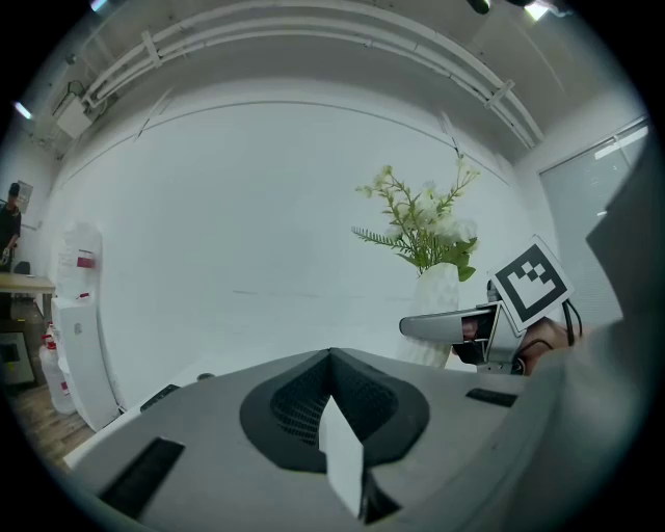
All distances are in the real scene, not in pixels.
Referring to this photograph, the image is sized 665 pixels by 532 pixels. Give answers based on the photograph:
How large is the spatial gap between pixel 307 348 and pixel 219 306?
0.43 m

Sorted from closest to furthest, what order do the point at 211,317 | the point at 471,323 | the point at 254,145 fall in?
the point at 471,323, the point at 211,317, the point at 254,145

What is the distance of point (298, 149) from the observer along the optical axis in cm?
78.1

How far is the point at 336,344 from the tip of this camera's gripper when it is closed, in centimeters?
63.0

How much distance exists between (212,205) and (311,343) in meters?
0.83

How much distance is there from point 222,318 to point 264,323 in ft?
0.64

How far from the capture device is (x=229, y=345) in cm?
57.5

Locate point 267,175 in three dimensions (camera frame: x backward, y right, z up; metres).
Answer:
(-0.727, -0.348, 0.479)

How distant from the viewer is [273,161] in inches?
29.29

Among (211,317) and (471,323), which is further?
(211,317)

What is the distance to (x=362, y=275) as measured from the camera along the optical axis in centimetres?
73.6

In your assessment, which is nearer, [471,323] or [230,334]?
[471,323]

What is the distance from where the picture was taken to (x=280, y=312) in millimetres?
643

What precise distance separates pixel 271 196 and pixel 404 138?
1.08 meters

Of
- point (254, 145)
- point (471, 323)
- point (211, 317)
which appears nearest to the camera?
point (471, 323)

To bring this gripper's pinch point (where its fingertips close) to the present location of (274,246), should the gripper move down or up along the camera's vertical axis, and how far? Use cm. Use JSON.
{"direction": "up", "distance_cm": 13.8}

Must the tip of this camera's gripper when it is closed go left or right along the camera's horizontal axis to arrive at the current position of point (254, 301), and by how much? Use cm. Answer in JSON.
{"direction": "left", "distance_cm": 35.3}

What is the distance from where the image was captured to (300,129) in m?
0.81

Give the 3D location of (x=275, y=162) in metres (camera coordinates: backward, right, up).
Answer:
(-0.745, -0.317, 0.567)

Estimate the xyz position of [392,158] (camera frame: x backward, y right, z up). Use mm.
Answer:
(-885, 389, 709)

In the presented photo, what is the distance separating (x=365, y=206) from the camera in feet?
2.62

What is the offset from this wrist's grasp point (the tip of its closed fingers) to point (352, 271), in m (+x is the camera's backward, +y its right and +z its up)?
(-0.621, 0.083, 0.024)

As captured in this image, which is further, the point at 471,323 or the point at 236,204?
the point at 236,204

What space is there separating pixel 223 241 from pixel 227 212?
15.1 cm

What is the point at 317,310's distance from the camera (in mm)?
674

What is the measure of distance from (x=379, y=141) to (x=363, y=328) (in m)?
1.18

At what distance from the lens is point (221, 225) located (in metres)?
0.65
